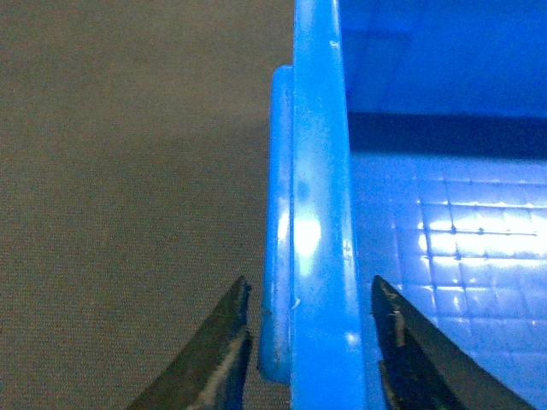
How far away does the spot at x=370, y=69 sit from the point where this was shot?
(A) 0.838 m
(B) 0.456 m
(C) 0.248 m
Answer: (C)
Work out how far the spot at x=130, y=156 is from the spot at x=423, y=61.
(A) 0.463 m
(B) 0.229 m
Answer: (B)
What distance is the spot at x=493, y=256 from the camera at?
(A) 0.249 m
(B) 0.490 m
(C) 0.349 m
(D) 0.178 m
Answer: (A)
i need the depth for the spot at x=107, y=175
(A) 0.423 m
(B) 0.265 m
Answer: (B)
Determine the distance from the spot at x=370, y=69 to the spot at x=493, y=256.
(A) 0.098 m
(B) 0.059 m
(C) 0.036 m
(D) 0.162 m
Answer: (D)
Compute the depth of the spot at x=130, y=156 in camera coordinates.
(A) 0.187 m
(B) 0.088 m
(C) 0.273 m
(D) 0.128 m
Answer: (C)
